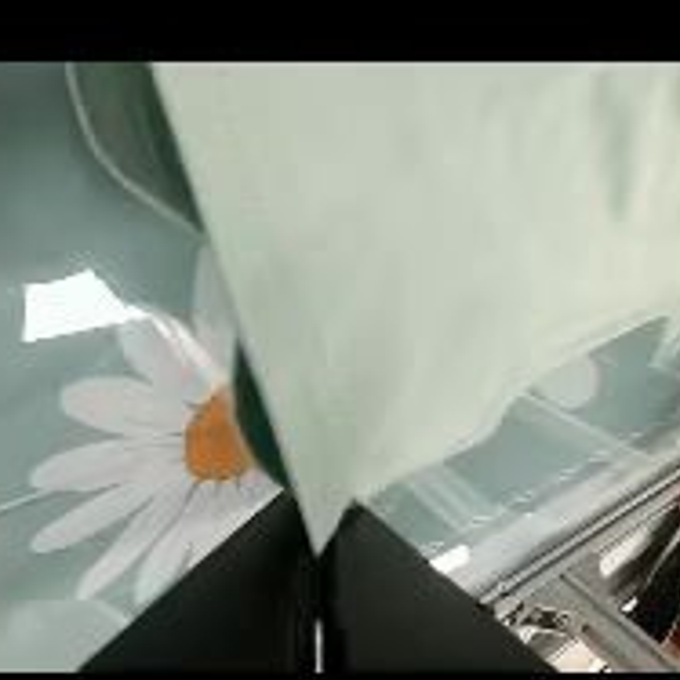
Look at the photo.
Is the point at x=52, y=492 more remote from the camera than the point at x=550, y=609? Format: JSON -> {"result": false}
In this picture, how far from the camera is the point at x=172, y=416? I need it in millimetres. Format: JSON -> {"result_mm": 213}
depth check: the point at x=41, y=278 beyond the point at x=616, y=558? Format: JSON -> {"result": false}
What distance is the point at x=209, y=249 from the camera at? I need it in millimetres. Format: JSON -> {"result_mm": 192}
